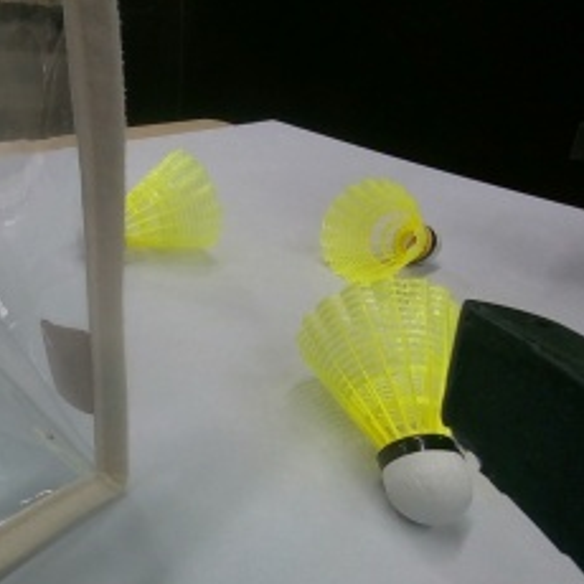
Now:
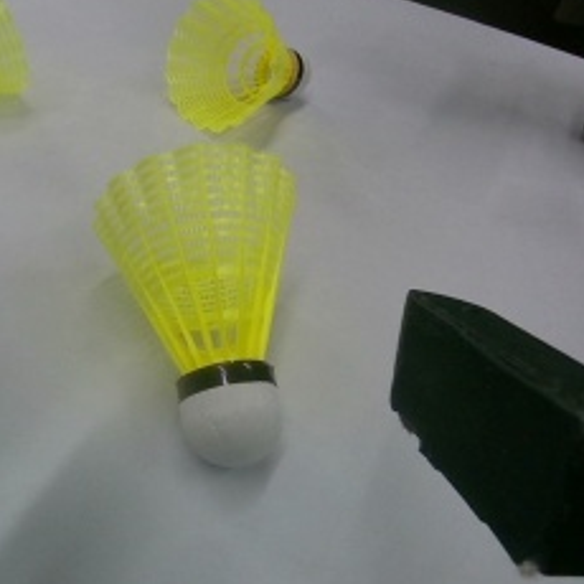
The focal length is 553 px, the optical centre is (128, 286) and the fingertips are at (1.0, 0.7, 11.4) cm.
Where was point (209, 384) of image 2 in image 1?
[409, 451]
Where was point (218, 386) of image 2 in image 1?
[417, 452]
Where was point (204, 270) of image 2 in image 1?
[399, 366]
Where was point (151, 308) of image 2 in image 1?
[351, 397]
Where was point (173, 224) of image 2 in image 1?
[373, 332]
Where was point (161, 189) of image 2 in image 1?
[362, 307]
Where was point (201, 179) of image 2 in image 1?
[394, 301]
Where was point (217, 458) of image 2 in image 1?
[420, 515]
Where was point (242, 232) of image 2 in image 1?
[427, 340]
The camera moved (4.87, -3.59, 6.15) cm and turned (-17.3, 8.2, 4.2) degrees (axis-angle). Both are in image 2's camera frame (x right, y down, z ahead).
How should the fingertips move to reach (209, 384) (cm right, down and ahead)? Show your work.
Same point in image 1: (409, 451)
Lens distortion: small
Corrected for the turn = (409, 451) rotated by (17.3, -8.2, -4.2) degrees = (312, 259)
Shift in y = 259 - 384 = -125 px
Pixels from centre = 259 - 286 = -27 px
Depth = (focal length * move down - pixels from centre * move ahead) / shift = (553 * (-3.59) - (-27) * 6.15) / (-125) = (-1985.27 - (-166.05)) / (-125) = -1819.22 / (-125) = 14.6 cm
Right of the camera = (x - centre x) * depth / focal length = (209 - 128) * 14.6 / 553 = 2.1 cm
Down from the camera = (y - centre y) * depth / focal length = (384 - 286) * 14.6 / 553 = 2.6 cm
Offset = (right, down, depth) - fingertips = (2.1, 2.6, 14.6) - (1.0, 0.7, 11.4) = (1.1, 1.9, 3.2) cm
Is that point where the fingertips would close? no
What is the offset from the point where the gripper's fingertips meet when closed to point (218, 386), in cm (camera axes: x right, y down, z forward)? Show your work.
Same point in image 1: (417, 452)
Lens distortion: small
Corrected for the turn = (417, 452) rotated by (17.3, -8.2, -4.2) degrees = (318, 259)
Shift in y = 259 - 386 = -127 px
Pixels from centre = 259 - 286 = -27 px
Depth = (focal length * move down - pixels from centre * move ahead) / shift = (553 * (-3.59) - (-27) * 6.15) / (-127) = (-1985.27 - (-166.05)) / (-127) = -1819.22 / (-127) = 14.3 cm
Right of the camera = (x - centre x) * depth / focal length = (218 - 128) * 14.3 / 553 = 2.3 cm
Down from the camera = (y - centre y) * depth / focal length = (386 - 286) * 14.3 / 553 = 2.6 cm
Offset = (right, down, depth) - fingertips = (2.3, 2.6, 14.3) - (1.0, 0.7, 11.4) = (1.3, 1.9, 2.9) cm
Is that point where the fingertips would close? no
